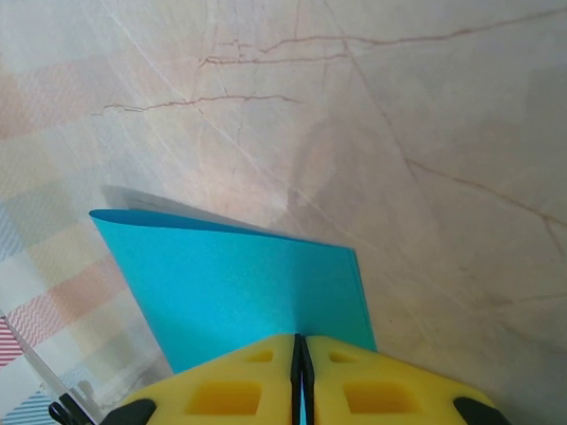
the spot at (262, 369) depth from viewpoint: 7.3 centimeters
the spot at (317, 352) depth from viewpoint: 7.9 centimeters
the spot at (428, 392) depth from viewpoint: 6.4 centimeters
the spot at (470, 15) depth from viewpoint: 4.2 centimeters
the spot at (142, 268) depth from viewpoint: 12.6 centimeters
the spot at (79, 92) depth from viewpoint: 11.1 centimeters
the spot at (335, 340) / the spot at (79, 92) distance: 9.1 centimeters
